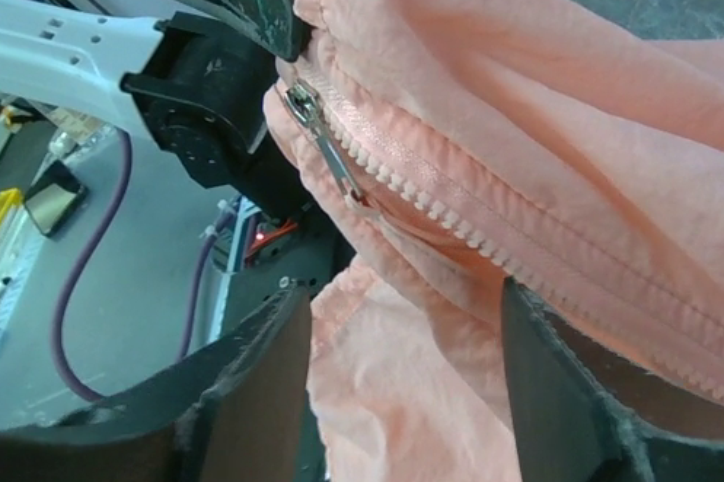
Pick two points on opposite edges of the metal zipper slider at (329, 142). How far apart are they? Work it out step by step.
Physical size ≈ 3.3 cm
Edges: (292, 85), (365, 197)
Size in pixels = sqrt((365 - 292)^2 + (197 - 85)^2) = 134 px
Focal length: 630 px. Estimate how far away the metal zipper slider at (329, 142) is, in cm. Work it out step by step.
Distance = focal length * physical size / size in pixels = 630 * 3.3 / 134 = 15.5 cm
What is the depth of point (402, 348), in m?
0.320
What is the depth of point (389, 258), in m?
0.154
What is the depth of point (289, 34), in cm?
13.8
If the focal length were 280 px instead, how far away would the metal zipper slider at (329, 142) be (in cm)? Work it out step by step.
Distance = focal length * physical size / size in pixels = 280 * 3.3 / 134 = 6.9 cm
